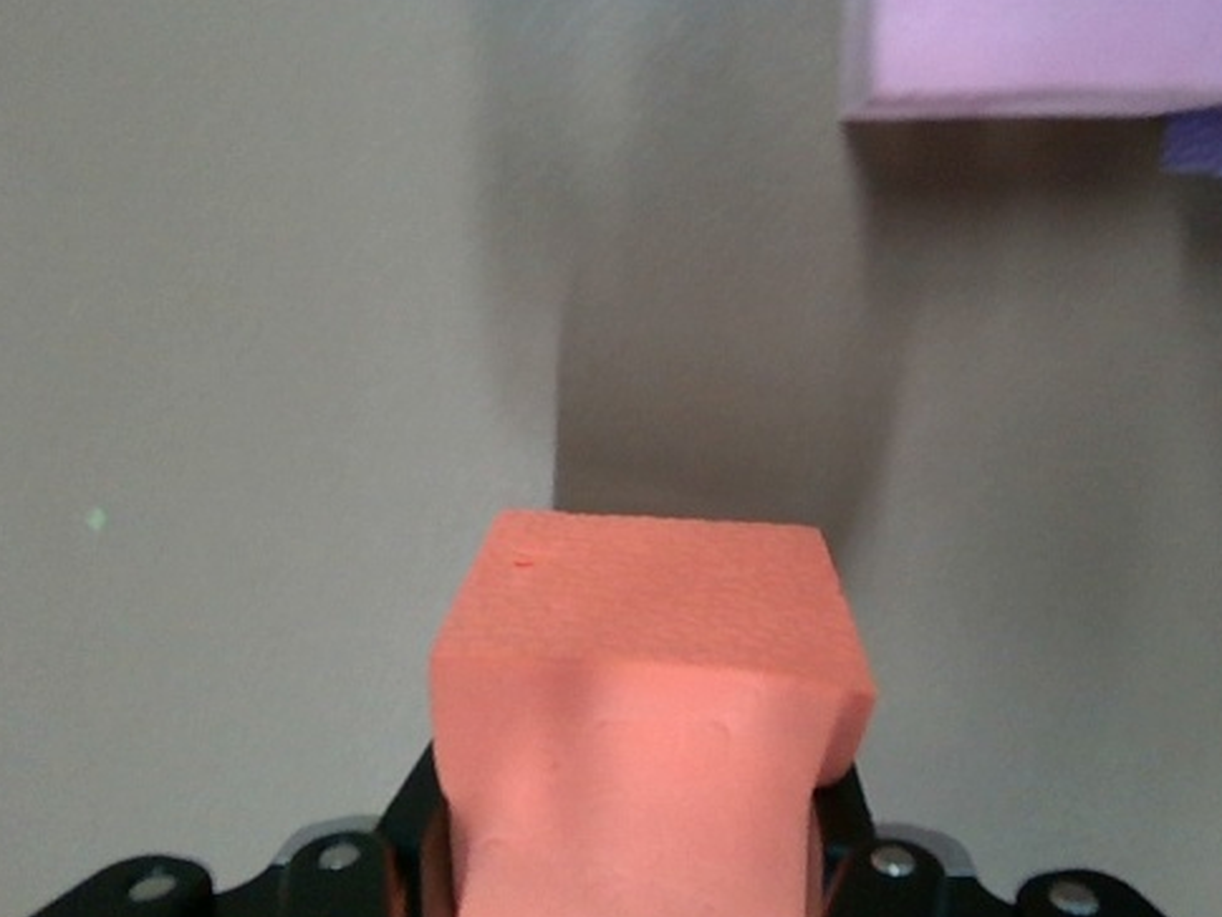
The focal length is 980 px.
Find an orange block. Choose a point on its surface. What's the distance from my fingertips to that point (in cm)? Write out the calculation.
Where the fingertips would meet: at (640, 805), depth ≈ 16.4 cm
Orange block: at (652, 683), depth ≈ 12.5 cm
Forward = object depth − fingertip depth = 12.5 − 16.4 = -3.9 cm
Right of the fingertips ≈ 0.4 cm
Down from the fingertips ≈ -3.1 cm
Straight-line distance = √(forward² + right² + down²) = √((-3.9)² + 0.4² + (-3.1)²) = 5.0 cm
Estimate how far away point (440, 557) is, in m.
0.220
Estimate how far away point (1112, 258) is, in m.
0.193
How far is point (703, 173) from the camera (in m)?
0.193
